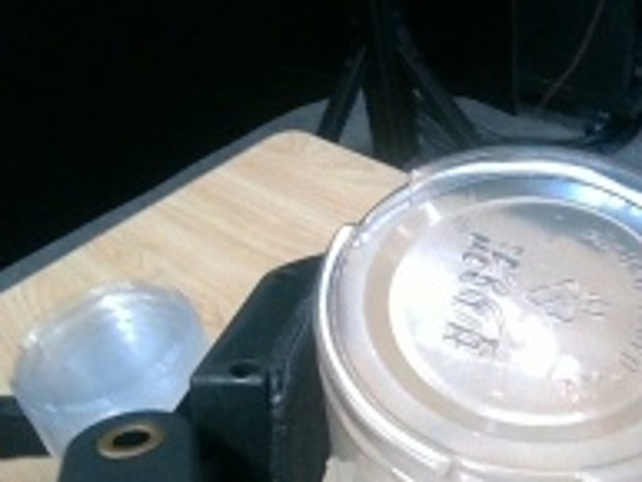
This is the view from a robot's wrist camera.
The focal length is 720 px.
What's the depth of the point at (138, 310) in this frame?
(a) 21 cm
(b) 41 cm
(a)
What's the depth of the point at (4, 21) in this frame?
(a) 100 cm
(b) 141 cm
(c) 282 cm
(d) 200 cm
(b)
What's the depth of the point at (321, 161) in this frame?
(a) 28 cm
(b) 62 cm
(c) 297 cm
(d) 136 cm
(b)
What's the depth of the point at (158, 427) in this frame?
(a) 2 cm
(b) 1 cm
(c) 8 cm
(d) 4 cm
(c)
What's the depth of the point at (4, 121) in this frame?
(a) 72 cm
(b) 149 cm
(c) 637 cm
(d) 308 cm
(b)
